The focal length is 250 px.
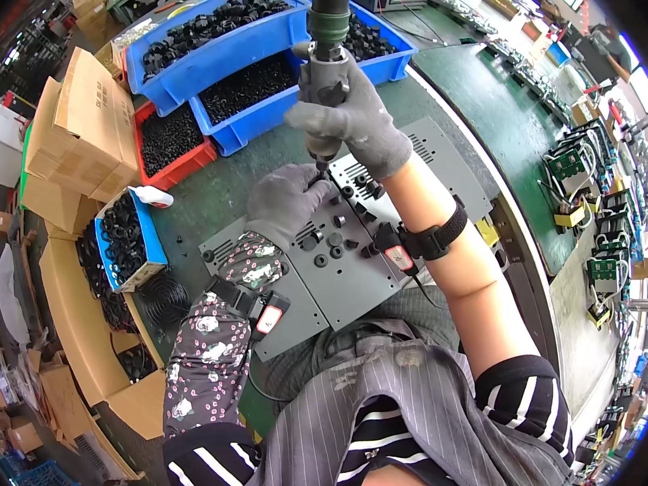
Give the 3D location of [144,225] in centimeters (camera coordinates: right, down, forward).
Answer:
(-28.4, -3.0, 32.1)

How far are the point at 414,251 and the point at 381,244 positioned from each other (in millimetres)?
41

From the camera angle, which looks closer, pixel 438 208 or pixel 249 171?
pixel 438 208

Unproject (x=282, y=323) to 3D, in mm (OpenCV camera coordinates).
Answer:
(-57, 113, 336)

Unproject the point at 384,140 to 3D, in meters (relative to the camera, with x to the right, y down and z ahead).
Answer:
(0.053, -0.088, 0.198)

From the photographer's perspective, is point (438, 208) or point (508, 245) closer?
point (438, 208)

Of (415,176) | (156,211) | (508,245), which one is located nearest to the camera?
(415,176)

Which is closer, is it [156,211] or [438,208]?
[438,208]

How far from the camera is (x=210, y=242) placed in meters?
0.35

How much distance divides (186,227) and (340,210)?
0.25 metres

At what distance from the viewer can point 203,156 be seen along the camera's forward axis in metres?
0.35

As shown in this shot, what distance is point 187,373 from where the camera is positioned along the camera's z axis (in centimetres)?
21.7

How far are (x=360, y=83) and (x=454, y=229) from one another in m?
0.17

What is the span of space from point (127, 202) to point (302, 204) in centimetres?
32.5

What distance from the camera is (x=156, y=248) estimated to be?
0.34 meters

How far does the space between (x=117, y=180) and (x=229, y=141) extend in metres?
0.21

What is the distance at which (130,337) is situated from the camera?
0.55m

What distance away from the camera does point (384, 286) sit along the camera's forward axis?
0.35 m

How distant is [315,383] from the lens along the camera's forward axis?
0.907 feet

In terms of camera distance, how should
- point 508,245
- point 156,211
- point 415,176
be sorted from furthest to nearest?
point 508,245
point 156,211
point 415,176

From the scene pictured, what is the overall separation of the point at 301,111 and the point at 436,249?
19.0cm

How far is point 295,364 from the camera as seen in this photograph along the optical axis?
0.45m

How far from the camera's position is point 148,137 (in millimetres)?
341
